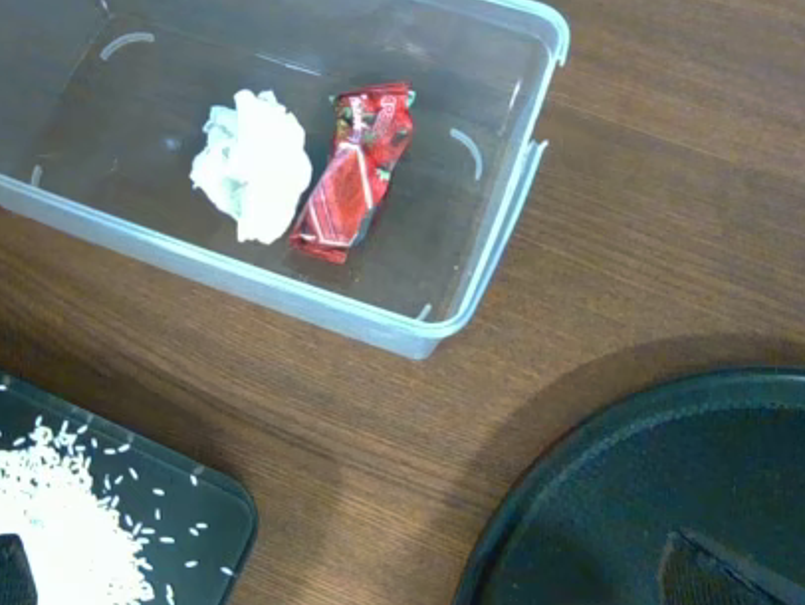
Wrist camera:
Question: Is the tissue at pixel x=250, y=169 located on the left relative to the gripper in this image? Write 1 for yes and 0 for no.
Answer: 1

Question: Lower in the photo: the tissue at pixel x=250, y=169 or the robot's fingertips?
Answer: In the photo, the robot's fingertips appear lower than the tissue at pixel x=250, y=169.

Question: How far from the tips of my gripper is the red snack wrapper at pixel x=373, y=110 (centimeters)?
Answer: It's 34.6 centimeters.

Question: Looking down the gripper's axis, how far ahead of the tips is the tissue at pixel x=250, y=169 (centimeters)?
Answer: Approx. 30.7 centimeters.

